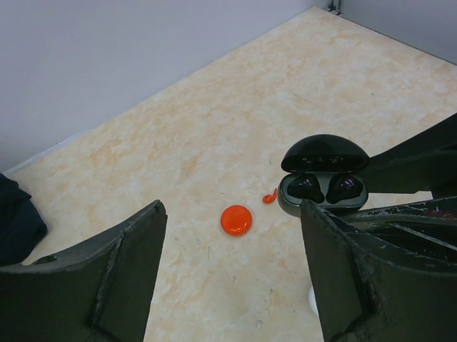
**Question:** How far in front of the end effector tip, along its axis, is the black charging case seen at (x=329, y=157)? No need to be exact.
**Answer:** 18 mm

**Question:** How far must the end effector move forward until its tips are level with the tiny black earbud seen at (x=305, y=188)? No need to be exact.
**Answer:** 7 mm

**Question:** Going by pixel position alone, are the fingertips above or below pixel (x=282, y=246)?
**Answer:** Above

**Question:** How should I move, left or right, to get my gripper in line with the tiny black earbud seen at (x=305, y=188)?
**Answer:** Right

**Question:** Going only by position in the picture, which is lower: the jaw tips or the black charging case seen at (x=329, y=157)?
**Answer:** The jaw tips

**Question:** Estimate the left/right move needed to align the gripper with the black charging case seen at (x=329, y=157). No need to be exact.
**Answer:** Right 50 mm

